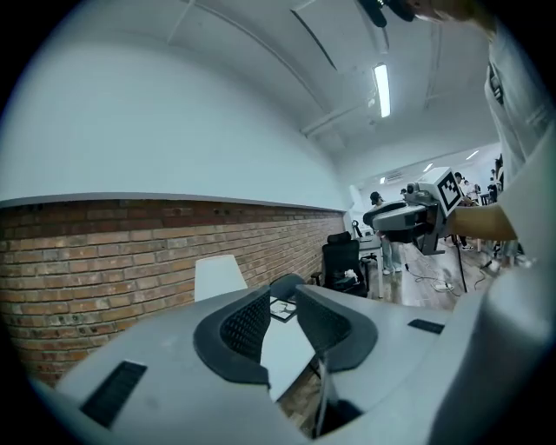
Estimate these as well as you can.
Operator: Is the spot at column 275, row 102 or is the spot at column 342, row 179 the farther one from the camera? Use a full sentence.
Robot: When the spot at column 275, row 102 and the spot at column 342, row 179 are compared by camera distance, the farther is the spot at column 342, row 179.
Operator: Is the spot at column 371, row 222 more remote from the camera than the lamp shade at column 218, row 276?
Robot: No.
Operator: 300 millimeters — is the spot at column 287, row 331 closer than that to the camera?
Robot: No.
